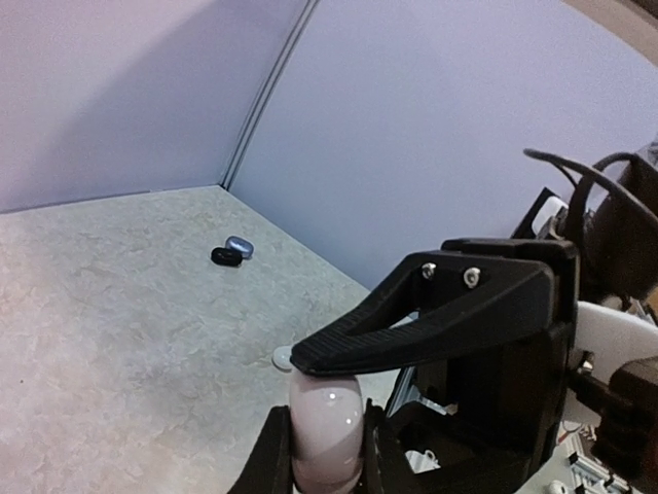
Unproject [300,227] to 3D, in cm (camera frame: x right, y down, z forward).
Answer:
(-7.4, -4.1, 101.5)

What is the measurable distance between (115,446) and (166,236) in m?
0.457

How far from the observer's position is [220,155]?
3.242ft

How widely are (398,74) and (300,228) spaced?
0.510m

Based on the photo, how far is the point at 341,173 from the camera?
3.066 ft

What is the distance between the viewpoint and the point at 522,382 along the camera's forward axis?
10.7 centimetres

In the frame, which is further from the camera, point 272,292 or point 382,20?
point 382,20

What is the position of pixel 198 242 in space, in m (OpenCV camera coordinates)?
(-0.268, 0.000, 0.705)

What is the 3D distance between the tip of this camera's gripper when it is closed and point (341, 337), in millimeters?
26

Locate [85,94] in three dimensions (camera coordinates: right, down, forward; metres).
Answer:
(-0.441, -0.272, 0.500)

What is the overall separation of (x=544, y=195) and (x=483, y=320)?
41.7 centimetres

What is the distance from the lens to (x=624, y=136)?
0.616 m

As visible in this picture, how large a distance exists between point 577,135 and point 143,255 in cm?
98.6

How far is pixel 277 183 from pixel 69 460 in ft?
2.897

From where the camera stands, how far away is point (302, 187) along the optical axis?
3.243 feet

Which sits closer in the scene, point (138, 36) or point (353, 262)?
point (138, 36)

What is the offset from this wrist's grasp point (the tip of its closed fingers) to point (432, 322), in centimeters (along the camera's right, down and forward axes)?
(2.9, -3.0, 0.0)

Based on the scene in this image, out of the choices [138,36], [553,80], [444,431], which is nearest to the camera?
[444,431]

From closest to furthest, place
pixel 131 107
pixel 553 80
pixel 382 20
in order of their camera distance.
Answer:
pixel 131 107 < pixel 553 80 < pixel 382 20

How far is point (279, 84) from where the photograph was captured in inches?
37.94

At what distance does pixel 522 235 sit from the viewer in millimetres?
440

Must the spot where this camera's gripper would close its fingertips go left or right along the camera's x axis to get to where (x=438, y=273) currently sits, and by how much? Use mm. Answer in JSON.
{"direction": "right", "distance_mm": 42}

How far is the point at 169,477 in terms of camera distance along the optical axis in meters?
0.287

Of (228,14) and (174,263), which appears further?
(228,14)

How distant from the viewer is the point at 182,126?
779mm

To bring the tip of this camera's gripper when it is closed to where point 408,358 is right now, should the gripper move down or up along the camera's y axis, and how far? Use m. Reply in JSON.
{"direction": "up", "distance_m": 0.022}

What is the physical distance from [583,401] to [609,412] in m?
0.014
